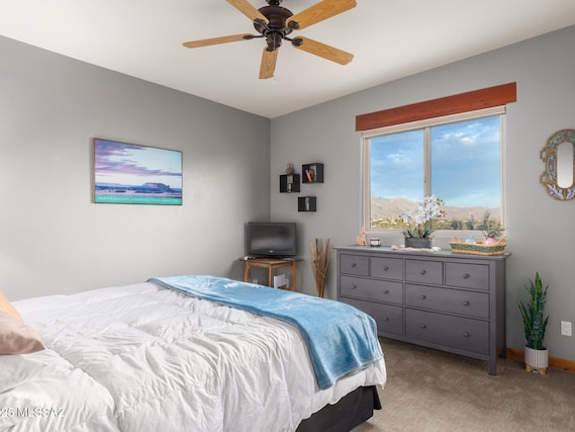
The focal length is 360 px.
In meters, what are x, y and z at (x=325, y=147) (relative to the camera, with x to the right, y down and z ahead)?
(0.49, -0.87, 4.52)

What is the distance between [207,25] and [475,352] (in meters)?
3.31

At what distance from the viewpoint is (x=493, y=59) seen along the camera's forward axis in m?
3.16

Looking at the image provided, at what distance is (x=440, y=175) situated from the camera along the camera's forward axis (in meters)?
3.59

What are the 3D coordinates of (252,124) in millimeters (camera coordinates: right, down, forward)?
(-487, -1266, 5021)

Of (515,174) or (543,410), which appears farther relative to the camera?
(515,174)

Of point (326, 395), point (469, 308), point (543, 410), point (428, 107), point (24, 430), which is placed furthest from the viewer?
point (428, 107)

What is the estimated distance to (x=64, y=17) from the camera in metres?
2.72

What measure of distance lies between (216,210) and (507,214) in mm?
3187

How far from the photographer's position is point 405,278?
10.4 feet

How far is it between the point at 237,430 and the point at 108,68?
353 centimetres

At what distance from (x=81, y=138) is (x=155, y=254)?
136cm

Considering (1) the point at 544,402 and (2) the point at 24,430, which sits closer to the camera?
(2) the point at 24,430

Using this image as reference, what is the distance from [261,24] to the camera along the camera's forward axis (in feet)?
7.69

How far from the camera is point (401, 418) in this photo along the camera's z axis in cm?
216

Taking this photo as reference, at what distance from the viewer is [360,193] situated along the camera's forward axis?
13.7ft

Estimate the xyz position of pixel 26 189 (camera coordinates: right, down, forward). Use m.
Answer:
(-2.20, -0.22, 3.12)

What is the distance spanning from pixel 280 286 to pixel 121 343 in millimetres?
3290

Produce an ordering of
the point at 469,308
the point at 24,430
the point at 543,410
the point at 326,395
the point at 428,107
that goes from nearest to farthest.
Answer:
the point at 24,430 → the point at 326,395 → the point at 543,410 → the point at 469,308 → the point at 428,107

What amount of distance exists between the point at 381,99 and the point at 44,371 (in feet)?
12.4

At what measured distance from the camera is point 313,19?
2224mm

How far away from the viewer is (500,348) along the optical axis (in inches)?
115

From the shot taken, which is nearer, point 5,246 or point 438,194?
point 5,246
